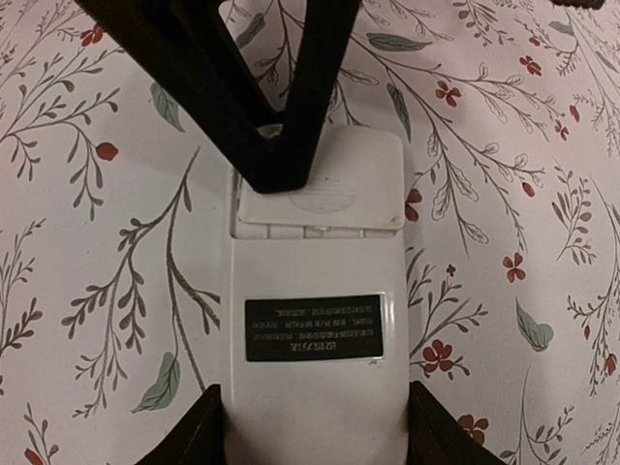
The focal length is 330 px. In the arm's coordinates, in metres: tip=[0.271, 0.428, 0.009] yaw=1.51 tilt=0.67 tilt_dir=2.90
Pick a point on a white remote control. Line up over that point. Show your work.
White remote control: pixel (315, 375)
Where the gripper would land: (315, 401)
Gap right in the image ≈ -0.003 m
Gap up in the image ≈ 0.012 m
Image right, in the arm's axes = (cos(yaw), sin(yaw)) = (cos(1.51), sin(1.51)) = (0.061, 0.998)
Image up, in the arm's axes = (-sin(yaw), cos(yaw)) = (-0.998, 0.061)
Move = gap right × image right + gap up × image up = -0.003 × (0.061, 0.998) + 0.012 × (-0.998, 0.061) = (-0.012, -0.002) m
Goal = tip + move = (0.271, 0.428) + (-0.012, -0.002) = (0.259, 0.426) m
Length of the move = √((-0.012)² + (-0.002)²) = 0.012 m
Already lined up (within 0.02 m)? 0.012 < 0.02, so yes
